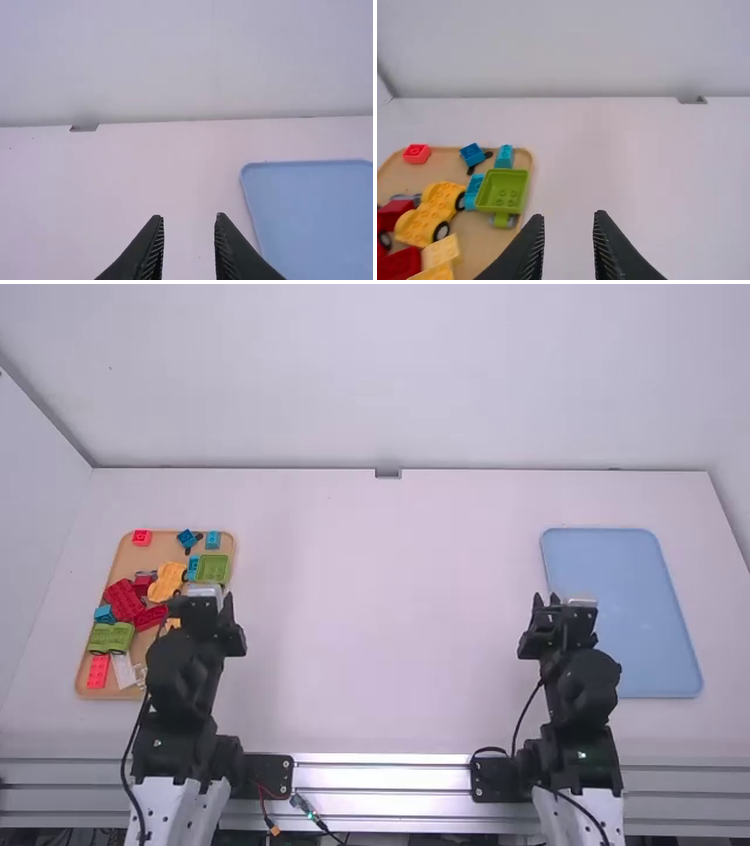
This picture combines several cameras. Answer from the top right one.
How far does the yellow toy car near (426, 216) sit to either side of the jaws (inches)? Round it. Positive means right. -8
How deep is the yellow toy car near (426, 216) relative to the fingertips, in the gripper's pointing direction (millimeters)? 157
